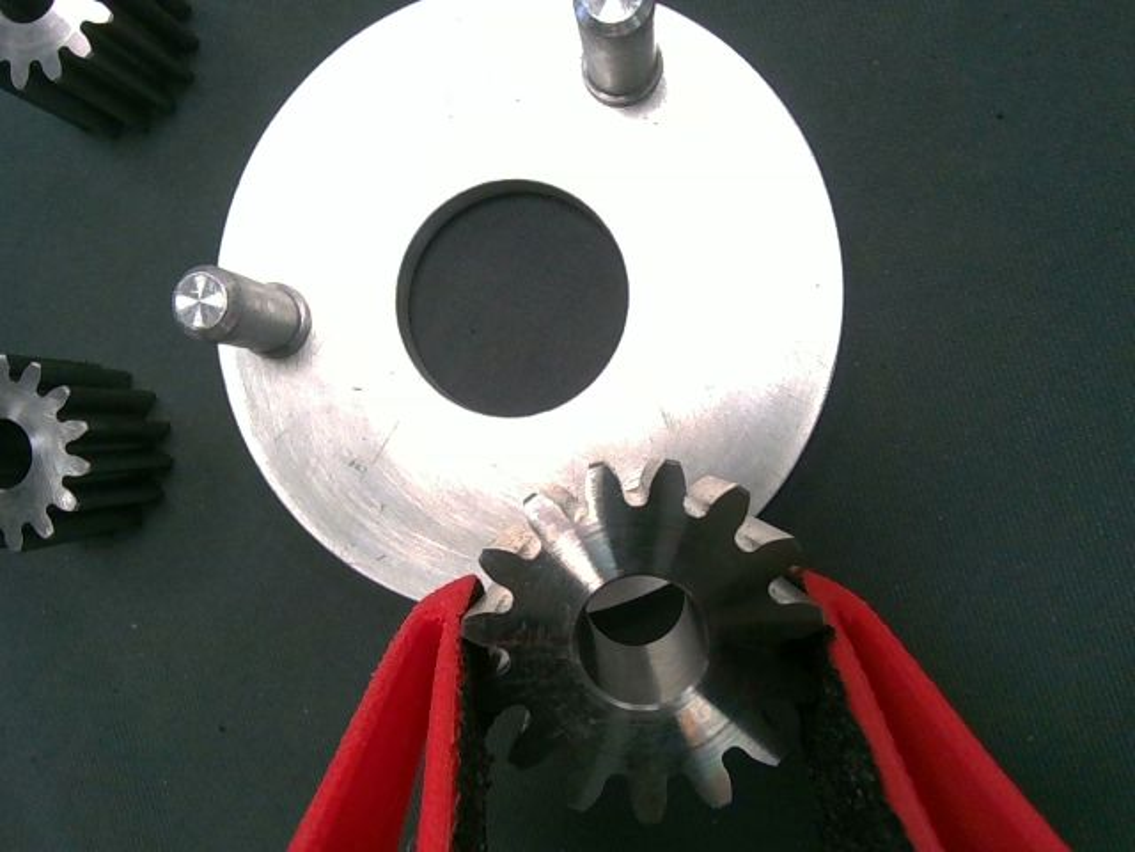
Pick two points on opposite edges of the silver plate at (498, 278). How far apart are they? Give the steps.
Actual size ≈ 13.1 cm
Endpoints: (223, 350), (825, 194)
Size in the image = √((825 − 223)² + (350 − 194)²) = 622 px
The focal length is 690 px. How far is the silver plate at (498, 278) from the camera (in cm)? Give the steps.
Depth = focal length × actual size ÷ size in the image = 690 × 13.1 ÷ 622 = 14.5 cm
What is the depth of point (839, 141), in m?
0.14
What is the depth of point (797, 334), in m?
0.14
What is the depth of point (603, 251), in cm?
14.6
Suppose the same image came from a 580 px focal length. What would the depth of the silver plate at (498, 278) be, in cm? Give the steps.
Depth = focal length × actual size ÷ size in the image = 580 × 13.1 ÷ 622 = 12.2 cm
